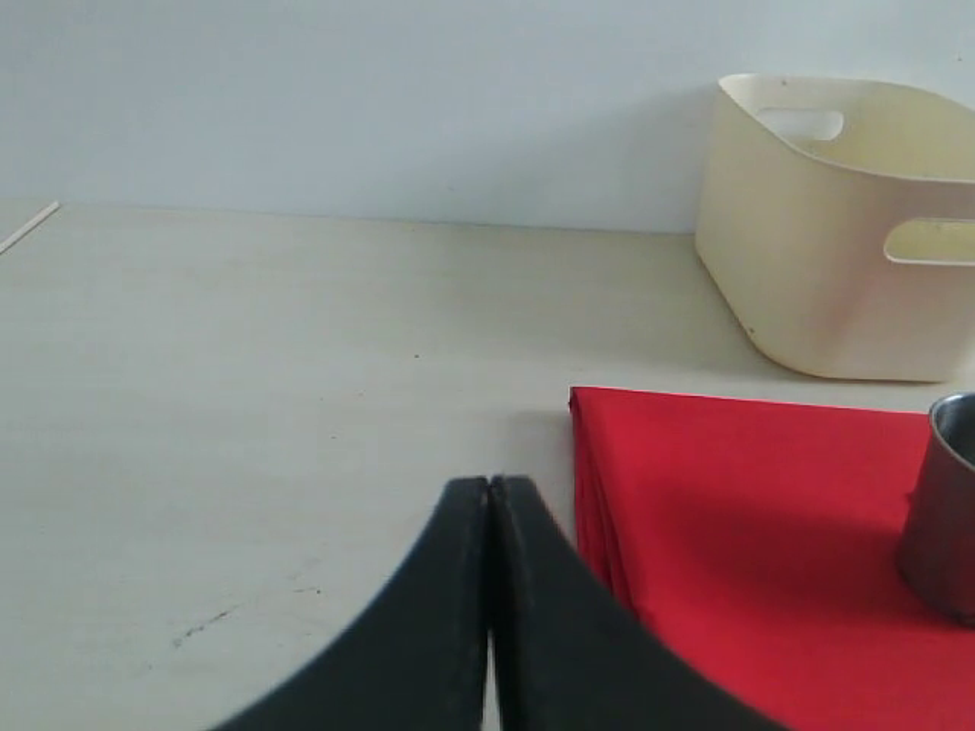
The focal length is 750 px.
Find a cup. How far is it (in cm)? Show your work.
Pixel: (936, 552)
Edge pixels: (936, 402), (936, 608)
Span in pixels = 608 - 402 = 206 px
Actual span ≈ 8.3 cm
Depth = focal length × actual span / span in pixels = 750 × 8.3 / 206 = 30.2 cm
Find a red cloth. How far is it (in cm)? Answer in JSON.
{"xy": [739, 521], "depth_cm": 33.9}
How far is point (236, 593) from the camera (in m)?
0.33
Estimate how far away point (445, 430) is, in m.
0.43
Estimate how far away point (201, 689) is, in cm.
28.9
